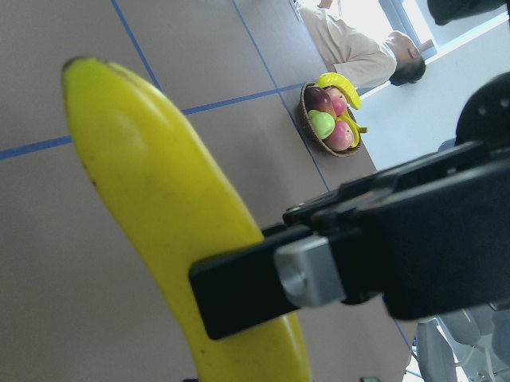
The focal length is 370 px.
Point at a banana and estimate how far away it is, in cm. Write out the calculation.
Location: (149, 166)
Opposite edges: (137, 249), (237, 195)
Apparent span = sqrt((237 - 137)**2 + (249 - 195)**2) = 114 px
True span ~ 3.4 cm
Distance = focal length * true span / apparent span = 370 * 3.4 / 114 = 11.0 cm
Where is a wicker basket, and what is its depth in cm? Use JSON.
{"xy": [308, 130], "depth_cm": 98.8}
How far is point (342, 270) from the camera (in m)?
0.085
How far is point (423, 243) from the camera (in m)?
0.074
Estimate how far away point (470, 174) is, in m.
0.073
